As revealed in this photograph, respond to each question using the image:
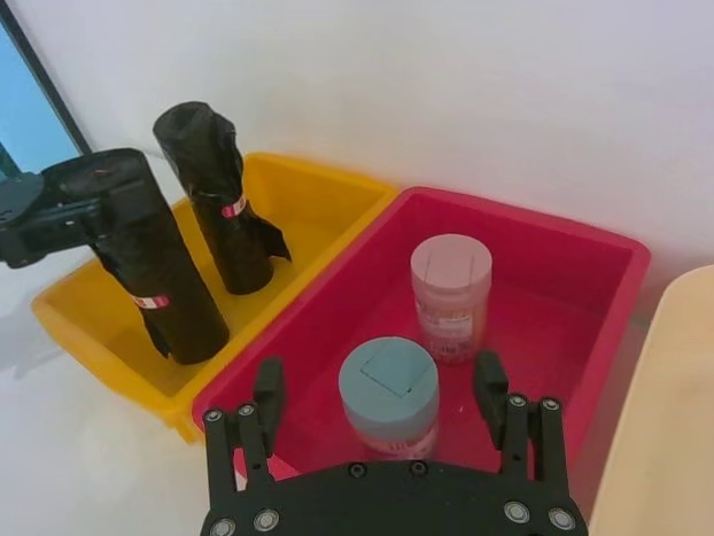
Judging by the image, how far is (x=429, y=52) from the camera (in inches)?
11.87

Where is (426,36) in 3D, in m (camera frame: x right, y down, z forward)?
(0.046, -0.153, 0.296)

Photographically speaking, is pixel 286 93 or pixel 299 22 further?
pixel 286 93

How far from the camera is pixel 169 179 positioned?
572 mm

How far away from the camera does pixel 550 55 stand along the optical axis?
0.850ft

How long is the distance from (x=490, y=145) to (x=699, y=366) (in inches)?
7.75

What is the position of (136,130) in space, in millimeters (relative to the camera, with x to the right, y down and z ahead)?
(-311, -194, 632)

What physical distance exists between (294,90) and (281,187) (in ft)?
0.304

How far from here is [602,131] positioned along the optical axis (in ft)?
0.875

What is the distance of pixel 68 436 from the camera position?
32.1 cm

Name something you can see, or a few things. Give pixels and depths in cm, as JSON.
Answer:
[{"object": "garbage bag", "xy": [152, 269], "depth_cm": 28.2}, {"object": "blue-lidded jar", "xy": [388, 388], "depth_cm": 21.6}]

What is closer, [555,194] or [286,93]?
[555,194]

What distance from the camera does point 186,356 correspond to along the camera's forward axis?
13.30 inches

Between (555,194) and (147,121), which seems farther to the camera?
(147,121)

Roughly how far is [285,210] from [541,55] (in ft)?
0.912

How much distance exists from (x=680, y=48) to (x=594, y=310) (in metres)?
0.171

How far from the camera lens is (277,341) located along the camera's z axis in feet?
0.894

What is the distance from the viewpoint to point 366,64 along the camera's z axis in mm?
338
